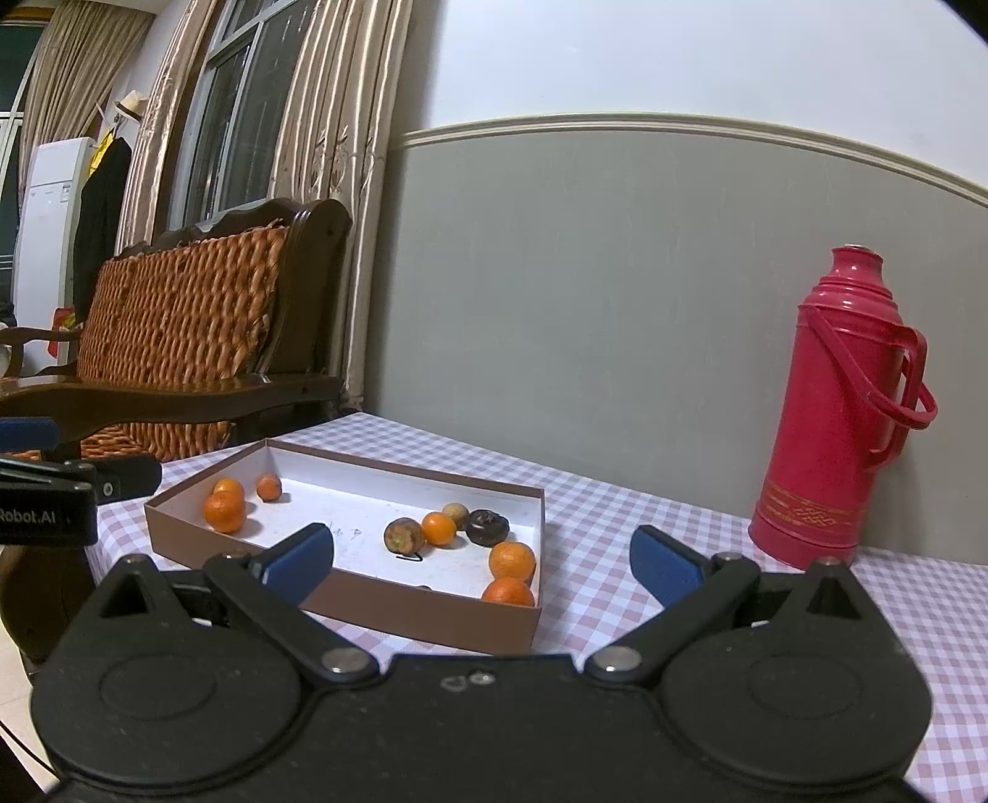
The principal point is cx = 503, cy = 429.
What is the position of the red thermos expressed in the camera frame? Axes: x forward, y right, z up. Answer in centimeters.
(37.6, 37.3, 1.1)

